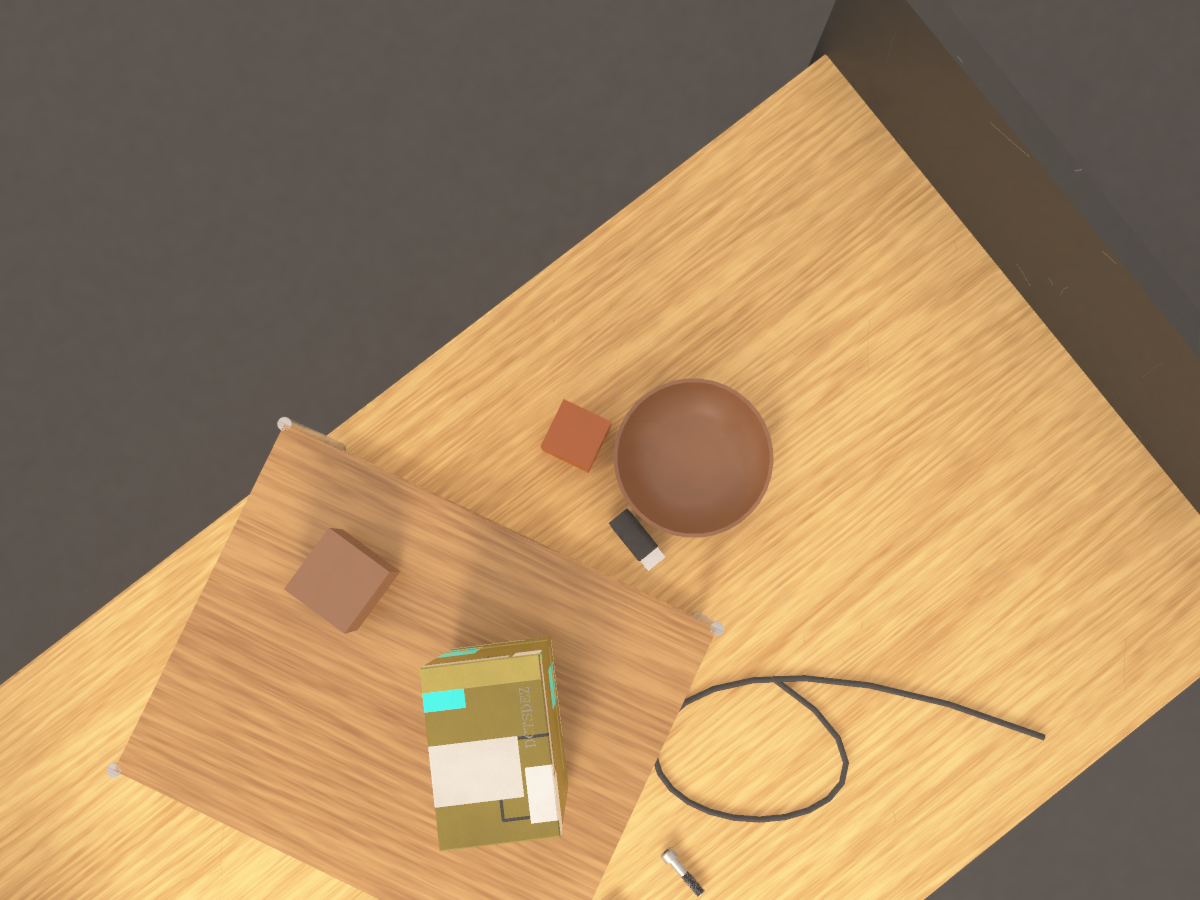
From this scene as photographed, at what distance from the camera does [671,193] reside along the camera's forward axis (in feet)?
3.647

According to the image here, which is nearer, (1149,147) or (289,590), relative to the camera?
(289,590)

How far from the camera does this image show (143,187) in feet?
5.851

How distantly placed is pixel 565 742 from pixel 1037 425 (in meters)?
0.470

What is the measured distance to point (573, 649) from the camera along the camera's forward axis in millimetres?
890

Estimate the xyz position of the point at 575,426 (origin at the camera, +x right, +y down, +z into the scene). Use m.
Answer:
(-0.019, -0.018, 1.056)

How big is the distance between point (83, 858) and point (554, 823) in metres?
0.527

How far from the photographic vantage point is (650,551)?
107.1 centimetres

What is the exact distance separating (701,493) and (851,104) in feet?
1.101

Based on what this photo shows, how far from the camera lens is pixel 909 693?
3.528 feet

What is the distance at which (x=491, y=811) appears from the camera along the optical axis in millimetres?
720

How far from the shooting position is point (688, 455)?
1091 millimetres

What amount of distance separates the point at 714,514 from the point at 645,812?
23.5cm

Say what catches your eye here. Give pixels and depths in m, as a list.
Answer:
- cube (342,580): 0.848 m
- block (576,435): 1.056 m

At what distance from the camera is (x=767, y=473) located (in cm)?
106.5

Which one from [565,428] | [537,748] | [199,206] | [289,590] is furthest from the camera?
[199,206]

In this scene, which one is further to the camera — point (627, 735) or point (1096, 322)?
point (1096, 322)

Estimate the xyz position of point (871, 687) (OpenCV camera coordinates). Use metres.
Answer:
(0.210, 0.183, 1.076)
